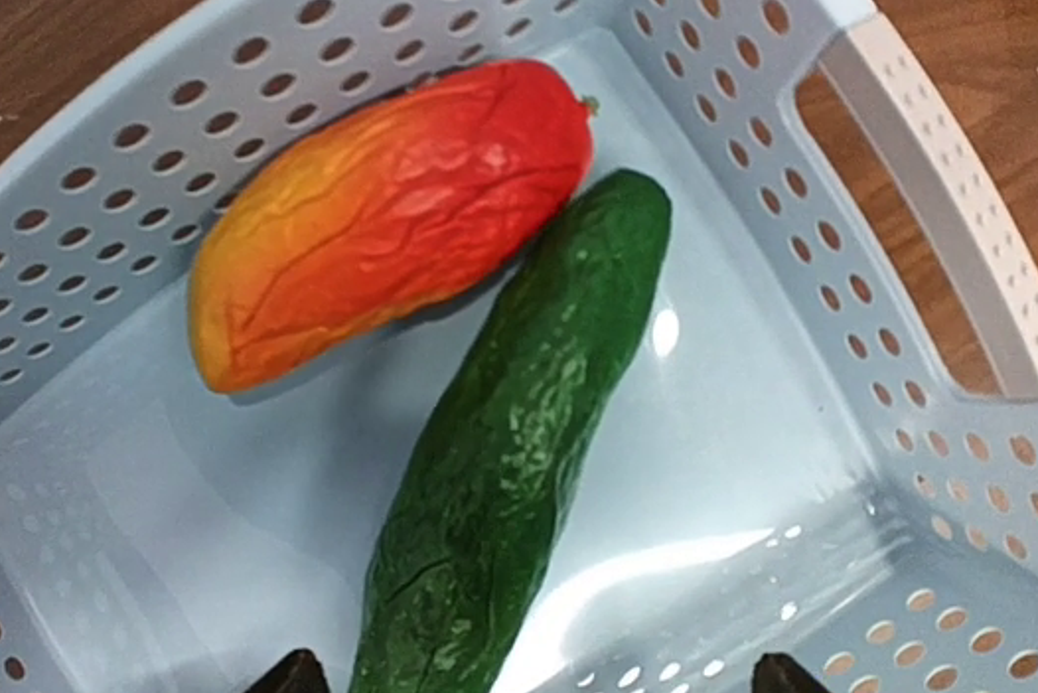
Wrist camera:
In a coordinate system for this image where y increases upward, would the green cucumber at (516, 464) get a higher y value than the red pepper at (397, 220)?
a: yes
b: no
b
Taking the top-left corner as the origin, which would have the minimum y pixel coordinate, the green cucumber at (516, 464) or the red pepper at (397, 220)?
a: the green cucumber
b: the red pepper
b
